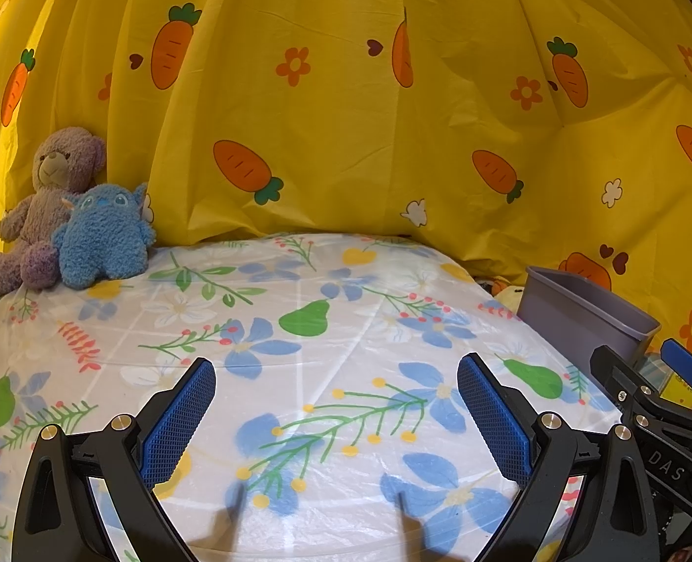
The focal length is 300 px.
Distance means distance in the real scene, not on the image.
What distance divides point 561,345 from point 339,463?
13.17 inches

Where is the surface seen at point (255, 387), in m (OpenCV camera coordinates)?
(-0.082, 0.098, 0.254)

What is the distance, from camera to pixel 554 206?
1.980ft

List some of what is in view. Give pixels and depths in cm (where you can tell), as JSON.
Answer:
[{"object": "flowered tablecloth", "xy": [290, 358], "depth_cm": 29.9}, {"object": "purple teddy bear", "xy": [45, 209]}, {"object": "yellow carrot-print curtain", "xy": [340, 111], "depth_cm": 45.9}, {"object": "blue plush toy", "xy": [104, 239], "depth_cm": 35.9}]

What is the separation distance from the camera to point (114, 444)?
0.165ft

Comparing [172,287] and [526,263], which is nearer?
[172,287]

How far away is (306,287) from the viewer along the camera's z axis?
0.441 m

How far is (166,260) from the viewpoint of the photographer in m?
0.452

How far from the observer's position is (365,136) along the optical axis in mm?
471

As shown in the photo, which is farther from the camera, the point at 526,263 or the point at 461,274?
the point at 526,263

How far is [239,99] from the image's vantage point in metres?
0.464

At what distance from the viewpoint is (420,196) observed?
545 millimetres

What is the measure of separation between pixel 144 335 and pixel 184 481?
0.198m

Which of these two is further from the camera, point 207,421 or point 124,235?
point 124,235

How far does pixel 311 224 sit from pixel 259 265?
0.157 metres

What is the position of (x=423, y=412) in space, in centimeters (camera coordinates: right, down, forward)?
(7.0, 11.8, 24.6)

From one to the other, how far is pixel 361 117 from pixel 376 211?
181mm

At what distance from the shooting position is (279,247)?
53.3 centimetres
